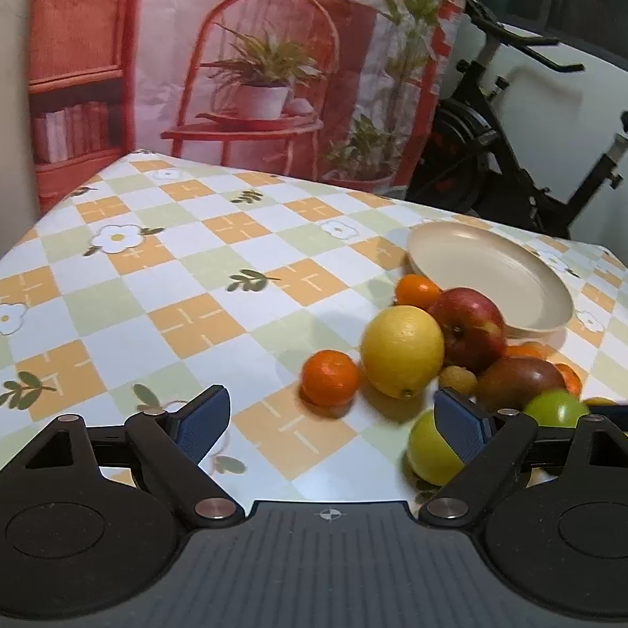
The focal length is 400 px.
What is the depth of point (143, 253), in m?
0.334
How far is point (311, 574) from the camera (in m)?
0.045
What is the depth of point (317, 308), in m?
0.324
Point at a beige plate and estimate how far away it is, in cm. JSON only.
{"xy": [458, 255], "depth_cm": 43.9}
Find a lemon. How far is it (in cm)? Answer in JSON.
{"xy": [402, 348], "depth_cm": 23.7}
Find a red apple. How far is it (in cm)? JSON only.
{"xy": [472, 324], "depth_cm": 26.5}
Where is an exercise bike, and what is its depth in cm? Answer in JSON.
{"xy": [454, 177], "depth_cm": 140.3}
